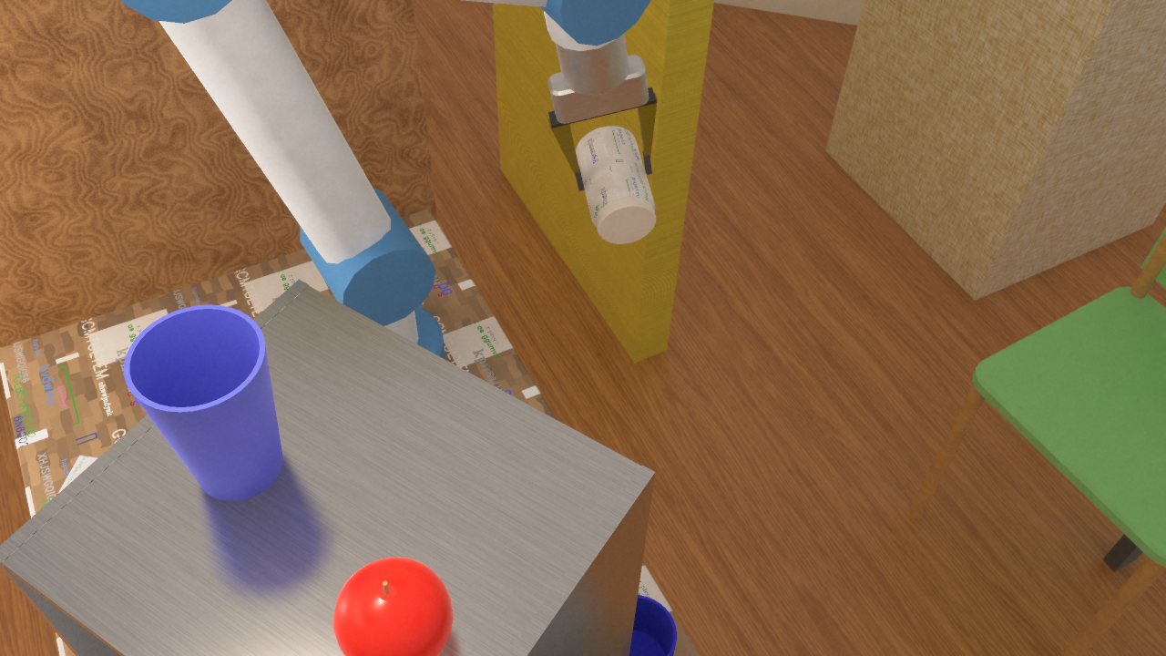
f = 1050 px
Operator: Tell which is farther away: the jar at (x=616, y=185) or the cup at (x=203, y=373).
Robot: The jar is deeper.
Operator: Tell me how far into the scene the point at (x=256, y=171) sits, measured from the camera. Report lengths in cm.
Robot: Its depth is about 125 cm.
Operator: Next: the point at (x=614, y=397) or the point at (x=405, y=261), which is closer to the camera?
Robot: The nearer one is the point at (x=405, y=261).
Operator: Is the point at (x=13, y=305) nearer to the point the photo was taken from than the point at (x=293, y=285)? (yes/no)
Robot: No.
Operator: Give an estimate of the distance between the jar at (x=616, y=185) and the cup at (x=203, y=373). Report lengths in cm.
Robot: I'd say 69 cm.
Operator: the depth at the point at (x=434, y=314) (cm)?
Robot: The point at (x=434, y=314) sits about 131 cm away.
